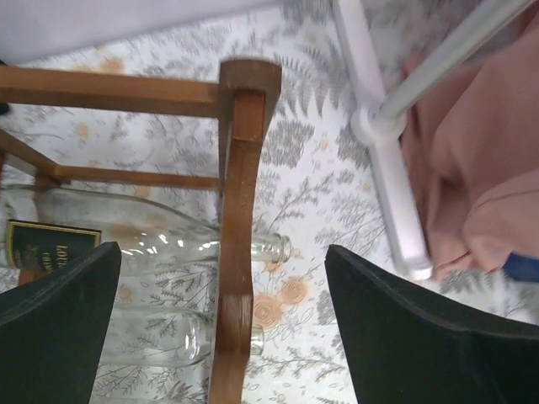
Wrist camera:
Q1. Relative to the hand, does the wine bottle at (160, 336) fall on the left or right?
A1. left

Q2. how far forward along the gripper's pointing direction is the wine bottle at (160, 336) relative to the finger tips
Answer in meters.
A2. 0.065

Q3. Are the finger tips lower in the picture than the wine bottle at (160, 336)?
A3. no

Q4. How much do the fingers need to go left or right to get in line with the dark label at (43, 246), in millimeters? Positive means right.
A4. -156

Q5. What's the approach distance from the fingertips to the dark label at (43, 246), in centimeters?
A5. 8.8

